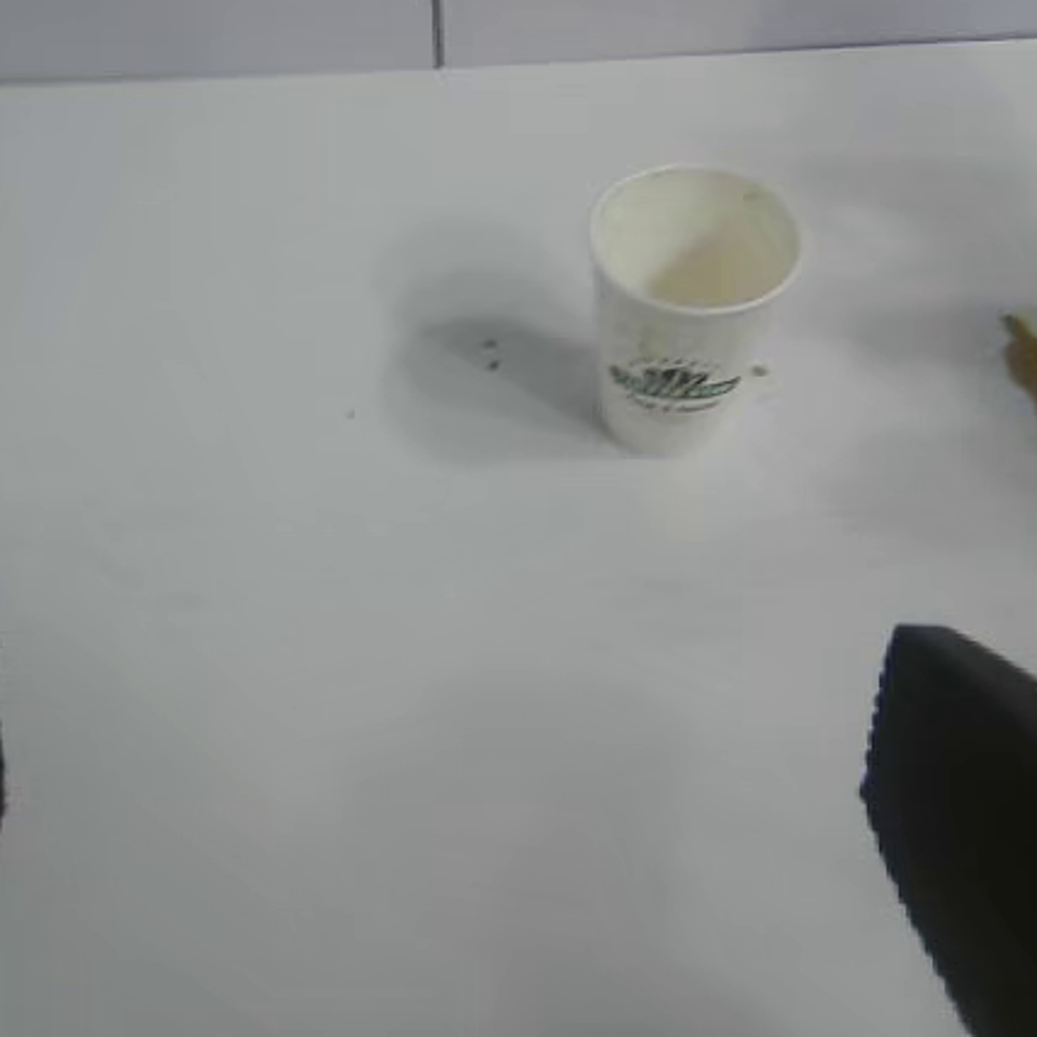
open gripper how much for the cup? No need to be exact. Say it as you would aloud.
seven centimetres
Let me know the length of the cup. No need to be exact. Say it as you would aloud.
twelve centimetres
